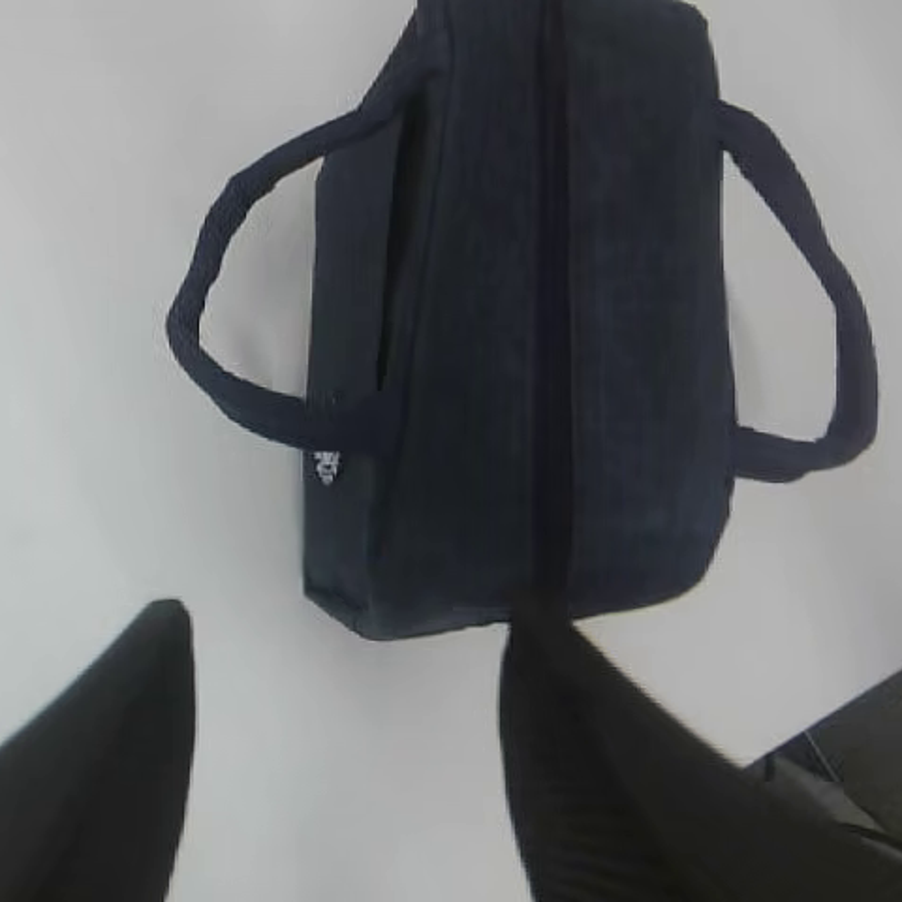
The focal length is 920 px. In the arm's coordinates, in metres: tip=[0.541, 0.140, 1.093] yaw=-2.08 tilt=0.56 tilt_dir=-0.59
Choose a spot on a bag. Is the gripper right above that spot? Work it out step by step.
Bag: pixel (513, 421)
Spot straight below the gripper: (304, 625)
Gap right in the picture ≈ 0.059 m
Gap up in the picture ≈ 0.066 m
Picture right, in the arm's axes = (cos(yaw), sin(yaw)) = (cos(-2.08), sin(-2.08)) = (-0.487, -0.873)
Picture up, in the arm's axes = (-sin(yaw), cos(yaw)) = (0.873, -0.487)
Move = gap right × picture right + gap up × picture up = 0.059 × (-0.487, -0.873) + 0.066 × (0.873, -0.487) = (0.029, -0.084) m
New position = tip + move = (0.541, 0.140) + (0.029, -0.084) = (0.570, 0.056) m
Distance to move = √(0.029² + (-0.084)²) = 0.089 m
Lined up (within 0.02 m)? 0.089 ≥ 0.02, so no
